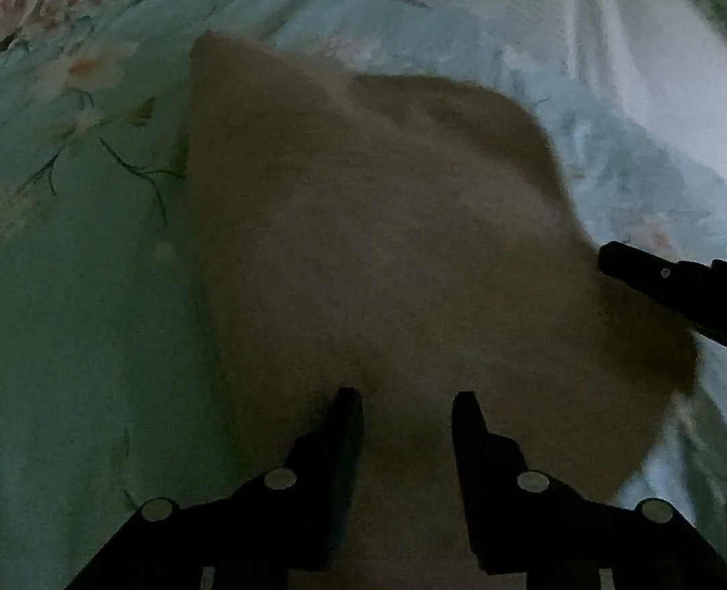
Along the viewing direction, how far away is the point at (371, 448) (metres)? 0.127
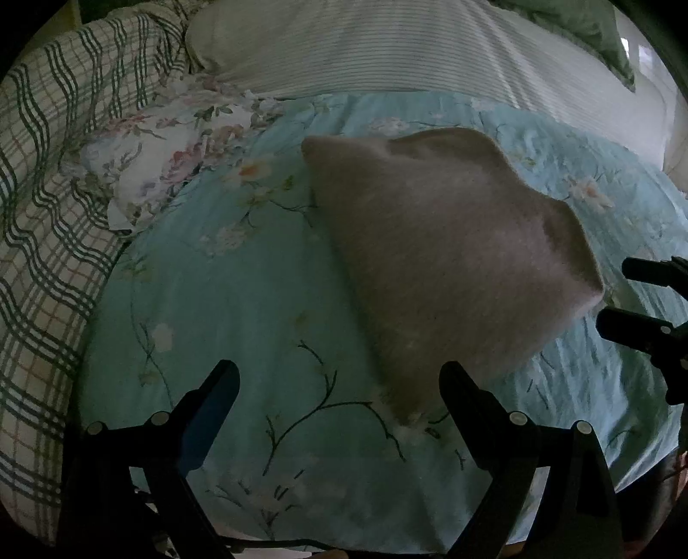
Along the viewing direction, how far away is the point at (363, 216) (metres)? 0.205
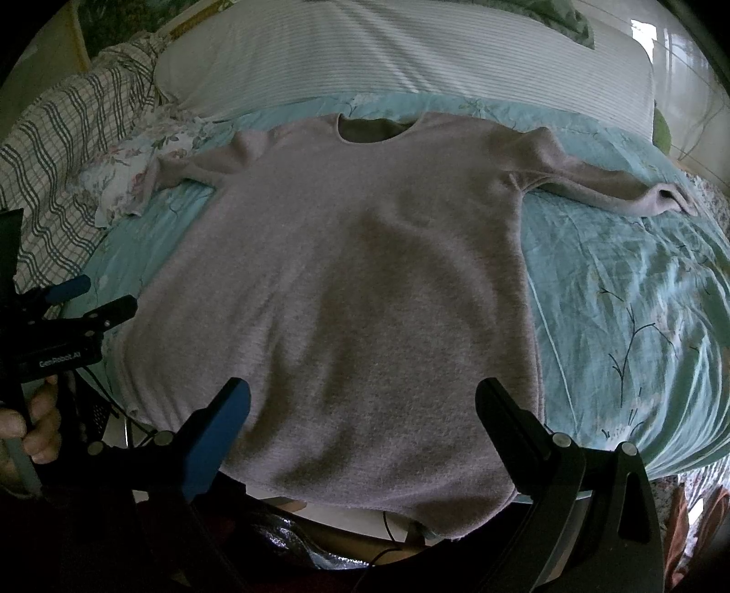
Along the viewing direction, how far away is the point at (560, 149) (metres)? 0.297
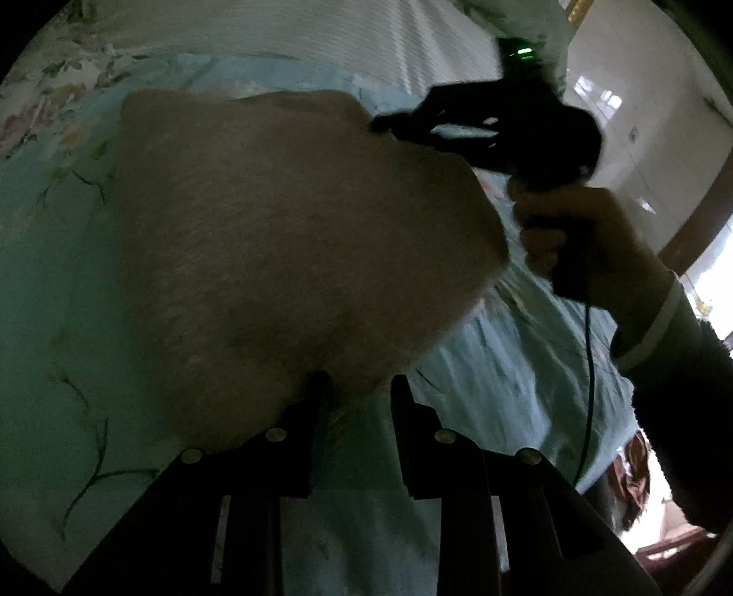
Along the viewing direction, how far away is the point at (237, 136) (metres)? 0.166
